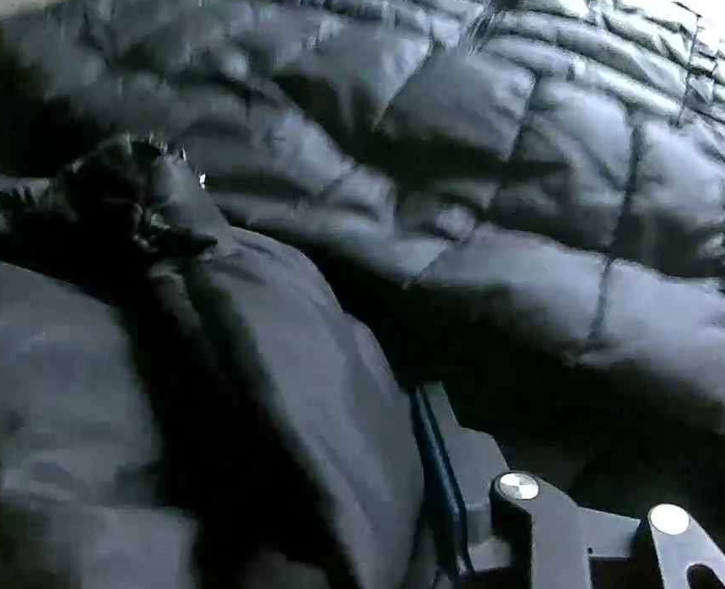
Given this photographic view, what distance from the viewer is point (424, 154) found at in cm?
19.4

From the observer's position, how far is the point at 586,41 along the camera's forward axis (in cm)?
29.0

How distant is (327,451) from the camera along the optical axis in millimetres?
79

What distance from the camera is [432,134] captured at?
0.196 m

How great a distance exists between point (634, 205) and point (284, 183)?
130mm

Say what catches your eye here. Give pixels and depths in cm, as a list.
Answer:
- black puffer jacket (409, 186): 18.9 cm

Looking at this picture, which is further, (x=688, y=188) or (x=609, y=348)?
(x=688, y=188)

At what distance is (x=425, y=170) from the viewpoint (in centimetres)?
19.2

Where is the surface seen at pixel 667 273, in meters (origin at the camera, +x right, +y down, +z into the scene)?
(0.108, -0.005, 0.160)

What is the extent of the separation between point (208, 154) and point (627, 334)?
0.515ft

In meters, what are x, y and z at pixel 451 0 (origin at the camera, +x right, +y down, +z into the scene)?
(0.066, -0.204, 0.317)

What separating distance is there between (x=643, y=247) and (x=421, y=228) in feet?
0.268

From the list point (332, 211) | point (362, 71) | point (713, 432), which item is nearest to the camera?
point (713, 432)

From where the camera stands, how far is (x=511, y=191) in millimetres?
182

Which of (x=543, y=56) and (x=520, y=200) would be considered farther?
(x=543, y=56)

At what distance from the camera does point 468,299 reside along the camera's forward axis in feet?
0.446

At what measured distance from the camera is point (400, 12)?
30.0 centimetres

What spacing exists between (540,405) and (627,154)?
0.119 m
